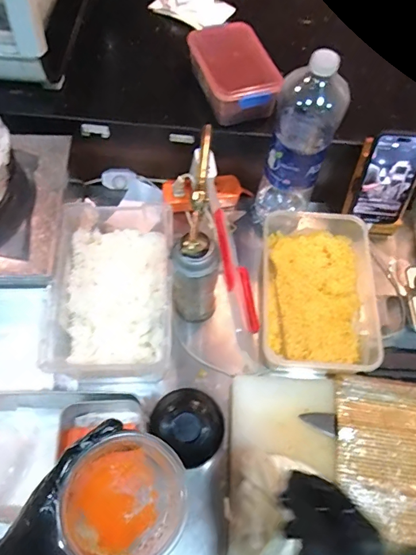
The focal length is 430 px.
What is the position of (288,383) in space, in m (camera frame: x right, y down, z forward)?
(0.116, 0.153, 0.627)

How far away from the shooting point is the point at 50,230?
593mm

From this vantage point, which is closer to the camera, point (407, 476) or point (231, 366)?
point (407, 476)

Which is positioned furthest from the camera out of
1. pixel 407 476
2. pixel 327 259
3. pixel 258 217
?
pixel 258 217

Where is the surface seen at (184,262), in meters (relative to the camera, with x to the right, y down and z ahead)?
(-0.029, -0.019, 0.548)

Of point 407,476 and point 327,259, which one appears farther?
point 327,259

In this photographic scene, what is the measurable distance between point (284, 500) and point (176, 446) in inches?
6.23

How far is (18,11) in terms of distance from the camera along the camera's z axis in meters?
0.53

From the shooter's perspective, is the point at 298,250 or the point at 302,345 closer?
the point at 302,345

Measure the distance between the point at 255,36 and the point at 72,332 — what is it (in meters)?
0.53

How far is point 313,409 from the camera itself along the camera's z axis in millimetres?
607

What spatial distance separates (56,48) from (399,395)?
2.294ft

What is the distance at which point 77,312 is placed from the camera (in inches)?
24.91

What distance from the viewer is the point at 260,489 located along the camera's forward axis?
537 millimetres

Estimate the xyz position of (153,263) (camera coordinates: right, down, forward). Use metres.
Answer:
(-0.084, -0.021, 0.664)

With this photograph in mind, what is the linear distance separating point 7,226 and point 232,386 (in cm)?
39.1

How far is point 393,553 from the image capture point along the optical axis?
53.4 centimetres

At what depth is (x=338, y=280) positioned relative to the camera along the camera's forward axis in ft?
2.24

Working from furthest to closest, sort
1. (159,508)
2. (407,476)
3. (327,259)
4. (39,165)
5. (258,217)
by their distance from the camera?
(258,217), (327,259), (39,165), (407,476), (159,508)

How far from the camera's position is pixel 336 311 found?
0.66 m

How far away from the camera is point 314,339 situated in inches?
25.41

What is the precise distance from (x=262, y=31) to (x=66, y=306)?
24.02 inches

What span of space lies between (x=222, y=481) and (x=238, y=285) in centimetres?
28.4
